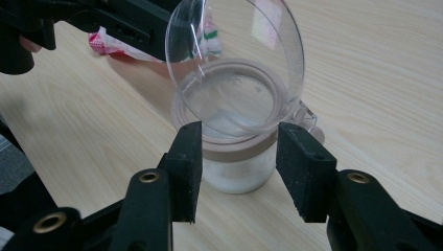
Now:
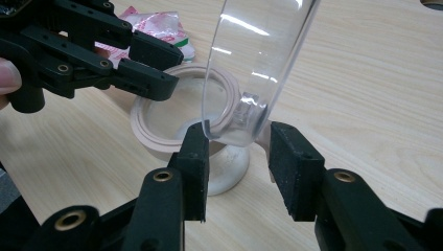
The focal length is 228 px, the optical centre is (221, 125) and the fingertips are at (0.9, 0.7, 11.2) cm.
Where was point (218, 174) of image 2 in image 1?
[245, 174]
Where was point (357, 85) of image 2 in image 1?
[387, 94]
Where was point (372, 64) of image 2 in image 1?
[402, 74]
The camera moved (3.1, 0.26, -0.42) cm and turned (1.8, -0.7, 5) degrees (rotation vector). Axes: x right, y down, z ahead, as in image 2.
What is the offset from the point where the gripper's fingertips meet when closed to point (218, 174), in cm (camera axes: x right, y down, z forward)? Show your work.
Match in image 1: (245, 174)
Lens distortion: small
With the camera's turn undone = (245, 174) rotated by (-1.8, 0.7, -5) degrees = (253, 179)
Disparity in x = 253 − 218 = 35 px
Pixels from centre = 253 − 221 = 32 px
Depth = (focal length × move right − pixels from centre × move ahead) ÷ disparity = (228 × 3.1 − 32 × (-0.42)) ÷ 35 = (706.8 − (-13.44)) ÷ 35 = 720.24 ÷ 35 = 20.6 cm
Right of the camera = (x − centre x) × depth ÷ focal length = (218 − 221) × 20.6 ÷ 228 = -0.3 cm
Down from the camera = (y − centre y) × depth ÷ focal length = (174 − 125) × 20.6 ÷ 228 = 4.4 cm
From the fingertips = (right, down, depth) − fingertips = (-0.3, 4.4, 20.6) − (0.9, 0.7, 11.2) = (-1.2, 3.7, 9.4) cm
Would closing now pinch that exact spot? no
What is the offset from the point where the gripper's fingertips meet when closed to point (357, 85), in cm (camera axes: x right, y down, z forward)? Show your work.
Match in image 1: (387, 94)
Lens distortion: small
With the camera's turn undone = (387, 94) rotated by (-1.8, 0.7, -5) degrees = (387, 87)
Disparity in x = 387 − 357 = 30 px
Pixels from centre = 387 − 221 = 166 px
Depth = (focal length × move right − pixels from centre × move ahead) ÷ disparity = (228 × 3.1 − 166 × (-0.42)) ÷ 30 = (706.8 − (-69.72)) ÷ 30 = 776.52 ÷ 30 = 25.9 cm
Right of the camera ≈ 15.7 cm
Down from the camera ≈ -4.6 cm
From the fingertips = (right, down, depth) − fingertips = (15.7, -4.6, 25.9) − (0.9, 0.7, 11.2) = (14.8, -5.3, 14.7) cm
Would closing now pinch that exact spot? no
